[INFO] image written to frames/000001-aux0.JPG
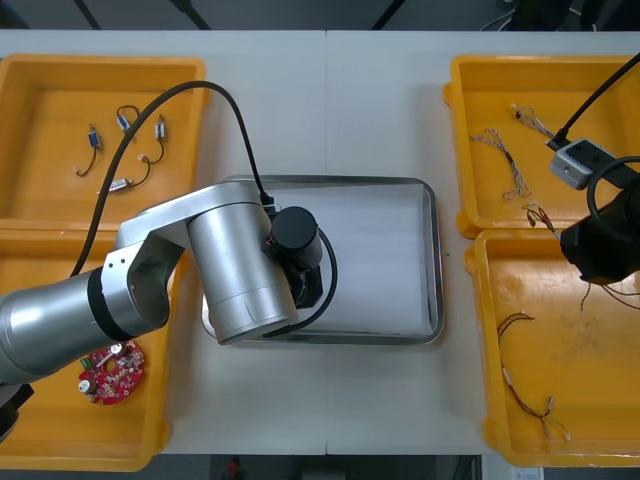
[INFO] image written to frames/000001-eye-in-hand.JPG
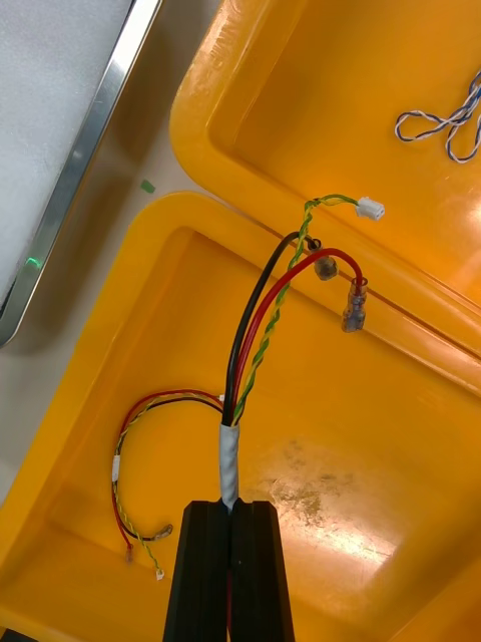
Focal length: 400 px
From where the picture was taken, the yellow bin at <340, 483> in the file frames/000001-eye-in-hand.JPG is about twenty-eight centimetres away.
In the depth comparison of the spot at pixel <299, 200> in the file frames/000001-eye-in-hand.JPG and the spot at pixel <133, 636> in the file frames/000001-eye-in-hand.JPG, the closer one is the spot at pixel <299, 200> in the file frames/000001-eye-in-hand.JPG.
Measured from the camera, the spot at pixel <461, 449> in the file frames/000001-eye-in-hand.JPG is twenty-seven centimetres away.
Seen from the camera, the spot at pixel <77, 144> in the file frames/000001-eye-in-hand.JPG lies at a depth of nineteen centimetres.
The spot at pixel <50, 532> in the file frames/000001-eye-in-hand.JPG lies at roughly thirty centimetres from the camera.
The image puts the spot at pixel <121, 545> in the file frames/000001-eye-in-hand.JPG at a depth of thirty-one centimetres.
